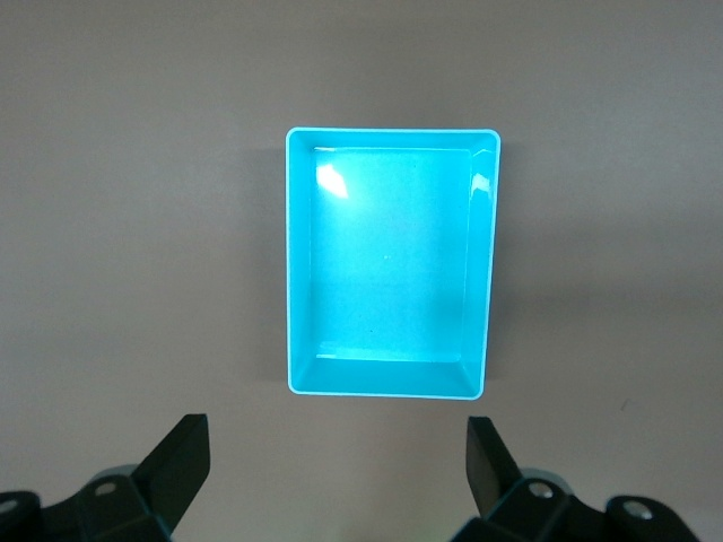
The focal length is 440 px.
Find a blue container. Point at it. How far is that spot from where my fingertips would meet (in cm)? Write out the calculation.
Where the fingertips would meet: at (337, 441), depth: about 16.4 cm
Blue container: at (390, 208), depth: about 60.3 cm
Forward = object depth - fingertip depth = 60.3 - 16.4 = 43.9 cm
Right of the fingertips: about 4.5 cm
Down from the fingertips: about -15.5 cm
Distance = sqrt(forward^2 + right^2 + down^2) = sqrt(43.9^2 + 4.5^2 + (-15.5)^2) = 46.8 cm
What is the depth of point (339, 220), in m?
0.608
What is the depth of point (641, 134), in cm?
57.5
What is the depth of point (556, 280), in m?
0.613
